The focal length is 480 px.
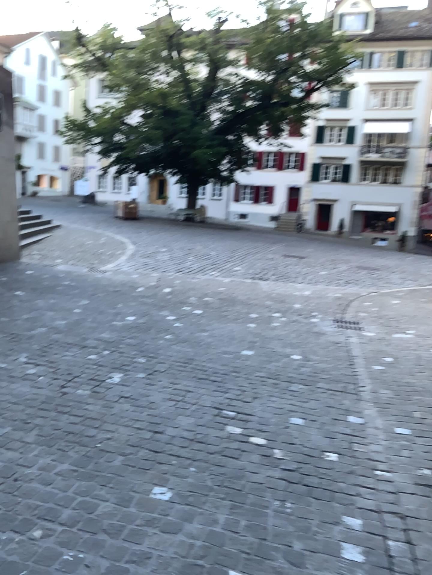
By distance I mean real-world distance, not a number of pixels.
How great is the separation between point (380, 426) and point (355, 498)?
966 millimetres

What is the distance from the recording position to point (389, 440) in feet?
10.2

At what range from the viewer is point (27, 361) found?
153 inches

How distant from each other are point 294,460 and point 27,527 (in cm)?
143

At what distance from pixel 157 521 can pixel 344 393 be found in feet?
7.16

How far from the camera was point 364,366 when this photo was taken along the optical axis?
15.0 feet

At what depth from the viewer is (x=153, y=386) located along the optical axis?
11.8ft

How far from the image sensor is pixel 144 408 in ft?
10.5

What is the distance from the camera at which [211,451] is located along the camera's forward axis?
8.94 ft

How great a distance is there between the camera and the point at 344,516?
7.43ft

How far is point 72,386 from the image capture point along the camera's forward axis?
11.3 feet

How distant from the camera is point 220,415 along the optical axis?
10.5 feet

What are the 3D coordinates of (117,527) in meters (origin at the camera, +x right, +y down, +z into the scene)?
(-0.41, 1.03, 2.02)

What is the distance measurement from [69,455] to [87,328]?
7.91 feet

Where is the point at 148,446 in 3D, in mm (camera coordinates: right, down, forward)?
(-372, 926, 2699)

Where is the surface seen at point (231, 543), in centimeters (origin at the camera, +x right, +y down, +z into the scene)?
(7, 107, 197)

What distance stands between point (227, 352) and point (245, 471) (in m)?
1.98
